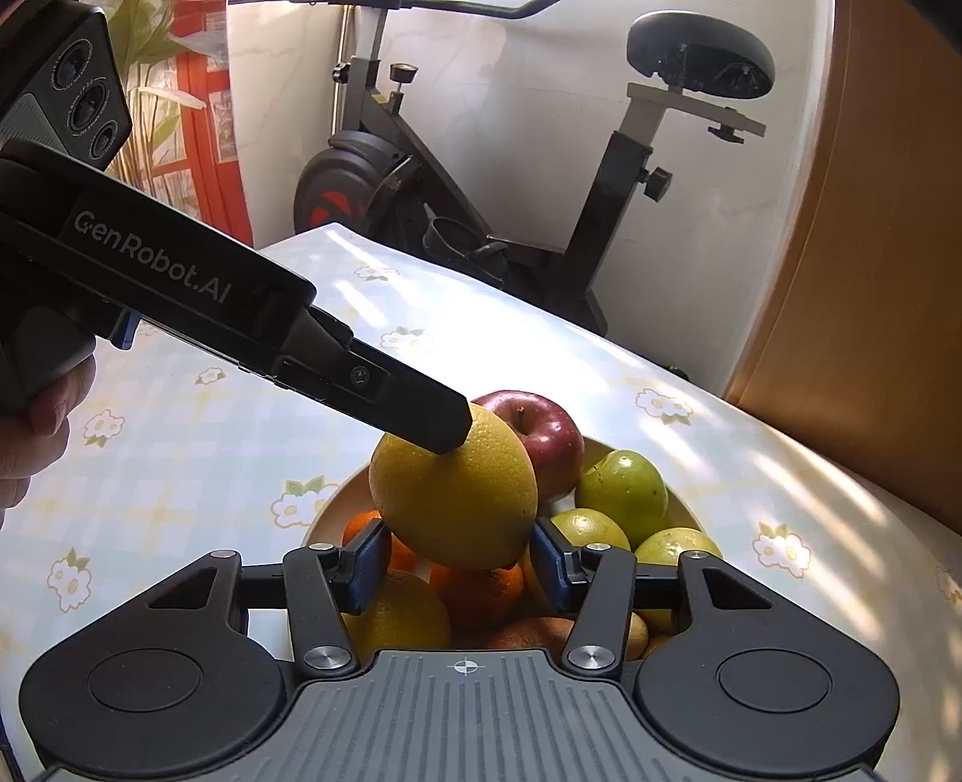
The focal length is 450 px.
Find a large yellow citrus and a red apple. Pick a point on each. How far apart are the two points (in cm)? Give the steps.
Large yellow citrus: pixel (466, 506), depth ≈ 12.1 cm
Red apple: pixel (546, 430), depth ≈ 20.3 cm
Difference in the image plane ≈ 4.2 cm
Depth difference = 20.3 - 12.1 = 8.2 cm
Total distance = √(difference in the image plane² + depth difference²) = √(4.2² + 8.2²) = 9.2 cm
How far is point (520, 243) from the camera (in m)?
0.756
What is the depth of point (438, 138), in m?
1.020
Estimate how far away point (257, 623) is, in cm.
18.5
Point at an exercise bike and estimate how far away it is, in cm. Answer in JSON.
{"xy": [379, 183], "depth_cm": 83.6}
